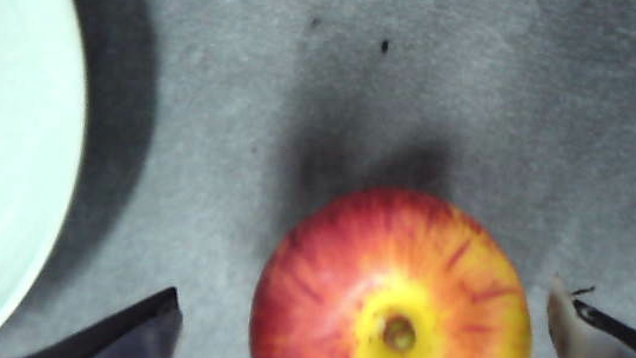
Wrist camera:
Which thirds line could the plate @ 35,105 reach without crossing the centre of the frame: left or right?

left

Which of the image's two halves, left or right, should you print if you want the part of the plate @ 35,105 in the print?

left

